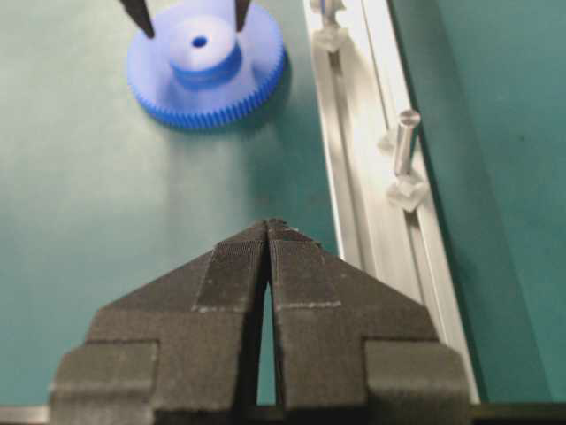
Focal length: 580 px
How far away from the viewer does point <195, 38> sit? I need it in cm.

42.2

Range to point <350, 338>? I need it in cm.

8.3

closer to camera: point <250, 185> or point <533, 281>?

point <533, 281>

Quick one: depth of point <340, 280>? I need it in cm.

10.5

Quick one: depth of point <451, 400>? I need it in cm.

7.8

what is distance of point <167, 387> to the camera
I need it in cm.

7.8

